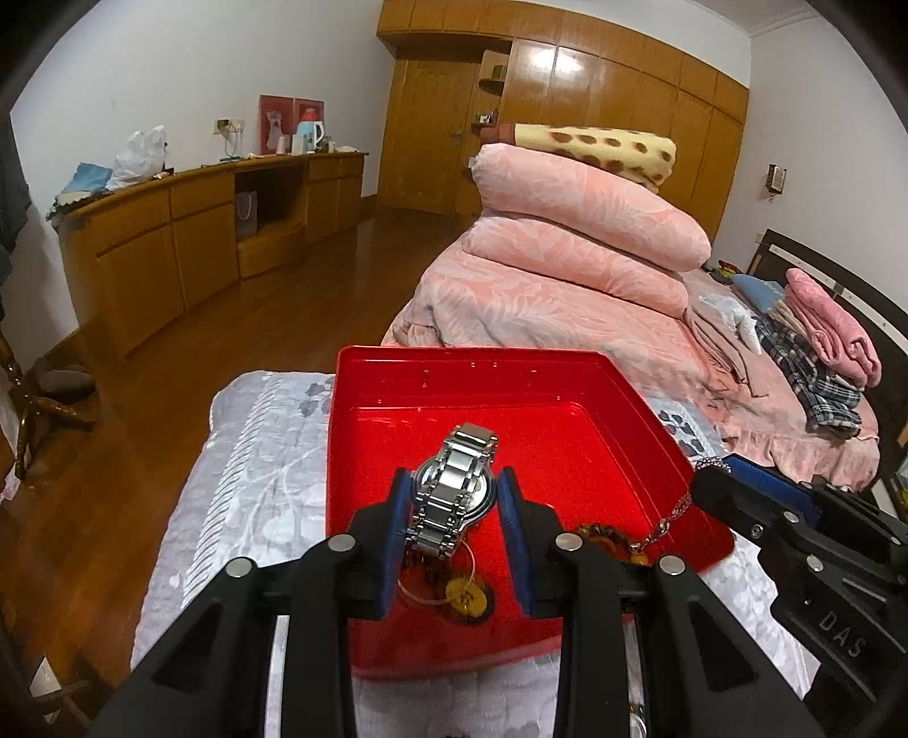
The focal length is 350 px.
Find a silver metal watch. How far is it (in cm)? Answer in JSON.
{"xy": [454, 489], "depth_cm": 11.2}
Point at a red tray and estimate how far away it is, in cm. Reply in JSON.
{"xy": [511, 372], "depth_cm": 31.6}
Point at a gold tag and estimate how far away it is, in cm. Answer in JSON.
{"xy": [463, 594], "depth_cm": 18.6}
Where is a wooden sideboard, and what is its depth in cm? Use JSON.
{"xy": [188, 239], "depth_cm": 103.2}
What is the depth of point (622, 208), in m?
0.680
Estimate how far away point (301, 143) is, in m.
1.532
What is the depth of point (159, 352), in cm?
100.5
